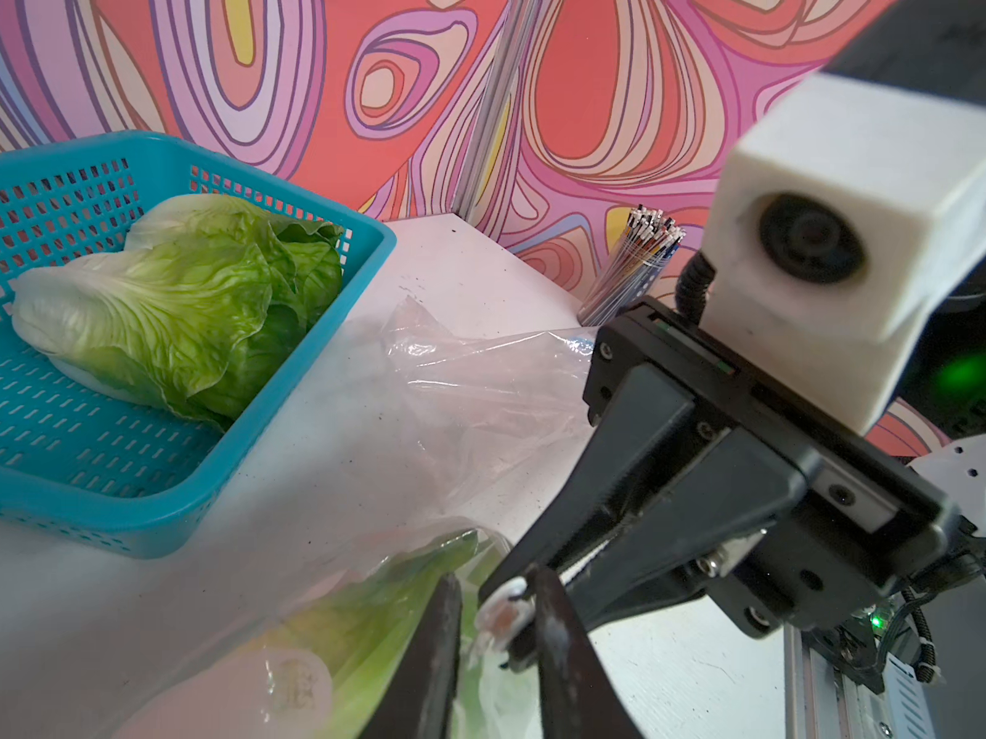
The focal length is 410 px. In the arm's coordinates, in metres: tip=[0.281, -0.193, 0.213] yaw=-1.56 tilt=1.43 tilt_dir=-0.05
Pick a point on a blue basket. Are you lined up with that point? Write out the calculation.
Blue basket: at (65, 460)
Where the gripper would land, going straight down: (475, 629)
Gap right in the image ≈ -0.224 m
Gap up in the image ≈ 0.137 m
Image right, in the arm's axes = (cos(yaw), sin(yaw)) = (cos(-1.56), sin(-1.56)) = (0.011, -1.000)
Image up, in the arm's axes = (-sin(yaw), cos(yaw)) = (1.000, 0.011)
Move = gap right × image right + gap up × image up = -0.224 × (0.011, -1.000) + 0.137 × (1.000, 0.011) = (0.135, 0.226) m
New position = tip + move = (0.281, -0.193) + (0.135, 0.226) = (0.416, 0.033) m
Length of the move = √(0.135² + 0.226²) = 0.263 m
Lined up (within 0.02 m)? 0.263 ≥ 0.02, so no
